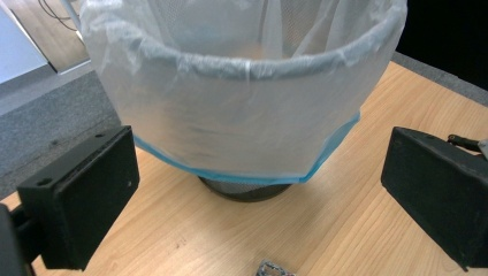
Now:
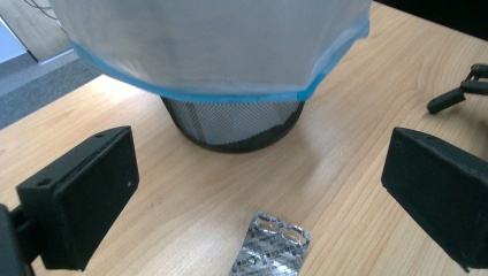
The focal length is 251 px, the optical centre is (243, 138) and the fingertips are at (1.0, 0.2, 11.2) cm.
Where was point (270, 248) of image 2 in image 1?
out of view
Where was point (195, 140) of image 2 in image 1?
[212, 189]
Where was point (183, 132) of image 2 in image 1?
[203, 181]
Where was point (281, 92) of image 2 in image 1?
[285, 178]
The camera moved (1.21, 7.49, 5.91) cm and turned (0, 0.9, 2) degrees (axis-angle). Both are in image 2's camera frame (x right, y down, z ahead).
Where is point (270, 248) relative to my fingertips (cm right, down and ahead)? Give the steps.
Same point in image 1: out of view, so can't triangulate
Depth ≈ 23.8 cm
Right of the camera ≈ 2.5 cm
Down from the camera ≈ 10.6 cm
Offset = (right, down, depth) - fingertips = (2.5, 10.6, 23.8) - (1.0, 0.2, 11.2) = (1.5, 10.4, 12.6) cm
Is that point where the fingertips would close? no
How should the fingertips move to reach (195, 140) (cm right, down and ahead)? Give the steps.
Same point in image 1: (212, 189)
Lens distortion: small
Corrected for the turn = (212, 189) rotated by (0, -0.9, -2) degrees = (210, 190)
Parallax in y = 190 - 140 = 50 px
Pixels from centre = 190 - 138 = 52 px
Depth = (focal length × move down - pixels from centre × move ahead) / parallax = (251 × 7.49 - 52 × 5.91) / 50 = (1879.99 - 307.32) / 50 = 1572.67 / 50 = 31.5 cm
Right of the camera = (x - centre x) × depth / focal length = (195 - 243) × 31.5 / 251 = -6.0 cm
Down from the camera = (y - centre y) × depth / focal length = (140 - 138) × 31.5 / 251 = 0.3 cm
Offset = (right, down, depth) - fingertips = (-6.0, 0.3, 31.5) - (1.0, 0.2, 11.2) = (-7.0, 0.1, 20.3) cm
Is that point where the fingertips would close? no
